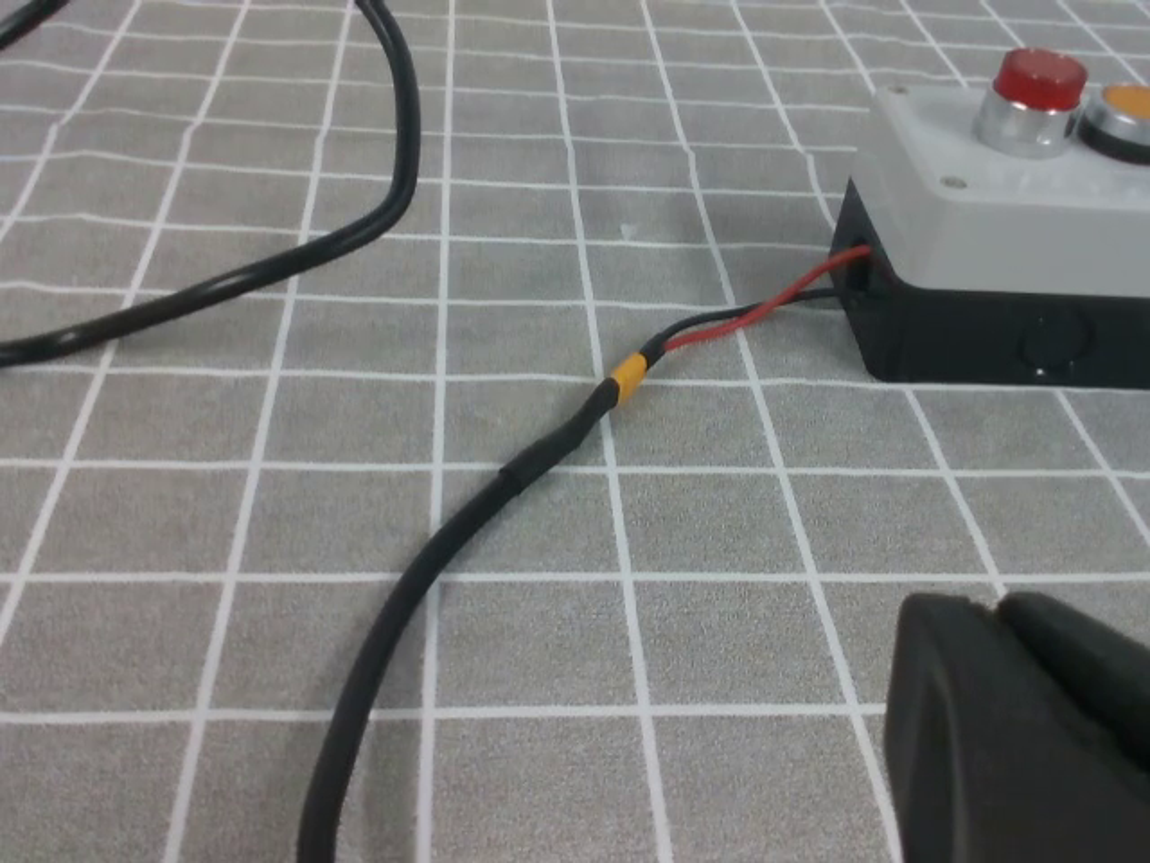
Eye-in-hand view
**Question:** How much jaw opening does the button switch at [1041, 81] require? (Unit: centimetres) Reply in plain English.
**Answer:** Measured across, the button switch at [1041, 81] comes to 2.5 centimetres.

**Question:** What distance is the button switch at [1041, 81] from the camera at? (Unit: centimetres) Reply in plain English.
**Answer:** The camera is separated from the button switch at [1041, 81] by 30.5 centimetres.

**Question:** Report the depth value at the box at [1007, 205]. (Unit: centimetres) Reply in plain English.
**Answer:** The range from the camera to the box at [1007, 205] is 29.9 centimetres.

